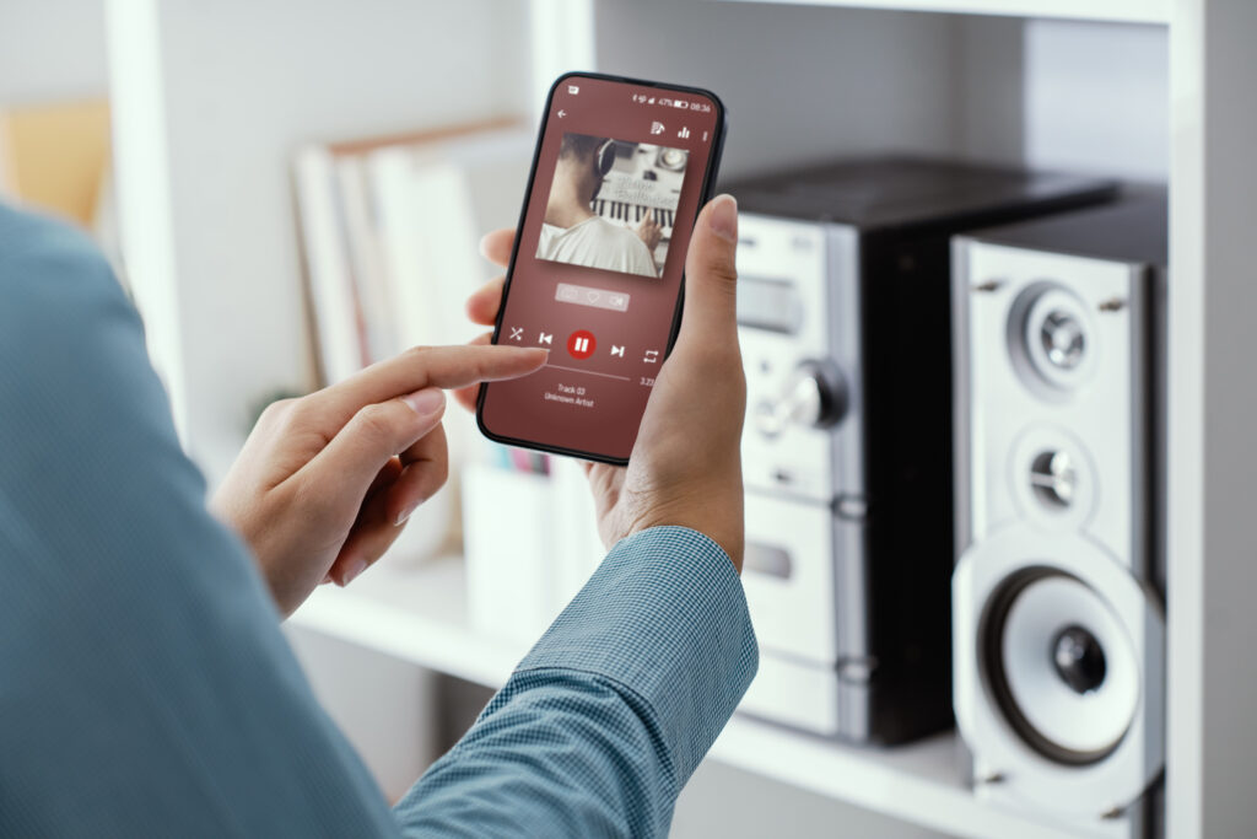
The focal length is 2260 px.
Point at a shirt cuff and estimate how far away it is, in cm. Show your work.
Position in the image: (662, 635)
Edges: (611, 549), (722, 729)
Size in pixels = √((722 - 611)² + (729 - 549)²) = 211 px
Real size ≈ 8.0 cm
Depth = focal length × real size / size in pixels = 2260 × 8.0 / 211 = 85.7 cm
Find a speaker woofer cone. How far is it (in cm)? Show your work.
Position in the image: (1059, 667)
Edges: (1019, 571), (1100, 760)
Size in pixels = √((1100 - 1019)² + (760 - 571)²) = 206 px
Real size ≈ 10.3 cm
Depth = focal length × real size / size in pixels = 2260 × 10.3 / 206 = 113.0 cm
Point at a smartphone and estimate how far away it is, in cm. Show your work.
Position in the image: (600, 262)
Edges: (553, 451), (642, 81)
Size in pixels = √((642 - 553)² + (451 - 81)²) = 381 px
Real size ≈ 17.4 cm
Depth = focal length × real size / size in pixels = 2260 × 17.4 / 381 = 103.2 cm
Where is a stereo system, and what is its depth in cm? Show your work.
Position in the image: (861, 430)
Edges: (836, 732), (886, 159)
Size in pixels = √((886 - 836)² + (732 - 159)²) = 575 px
Real size ≈ 30.7 cm
Depth = focal length × real size / size in pixels = 2260 × 30.7 / 575 = 120.7 cm
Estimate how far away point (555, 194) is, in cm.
104.7
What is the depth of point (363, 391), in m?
0.964
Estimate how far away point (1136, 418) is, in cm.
106.4
